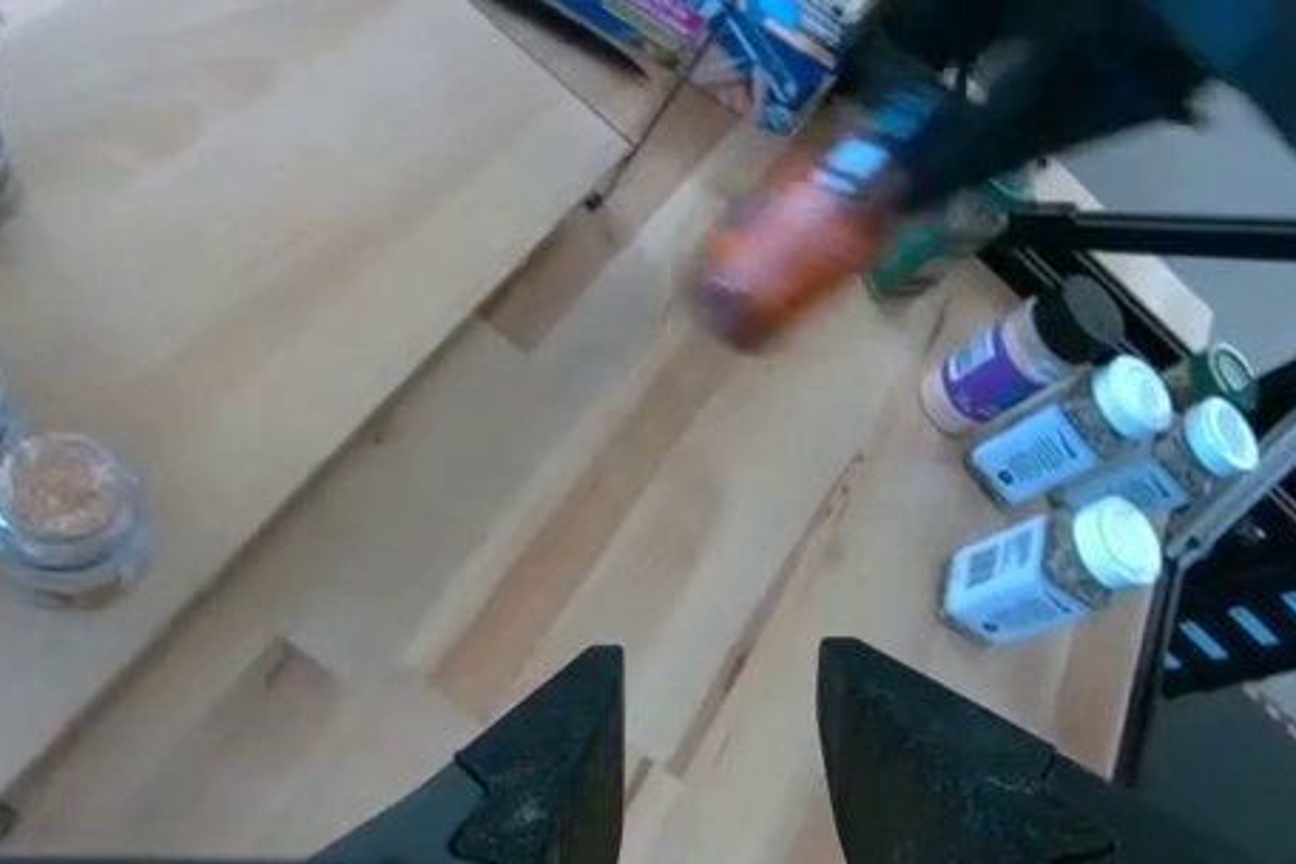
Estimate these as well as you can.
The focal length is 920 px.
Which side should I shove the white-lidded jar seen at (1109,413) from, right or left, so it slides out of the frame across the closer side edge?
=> Left.
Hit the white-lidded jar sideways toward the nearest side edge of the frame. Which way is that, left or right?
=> Right.
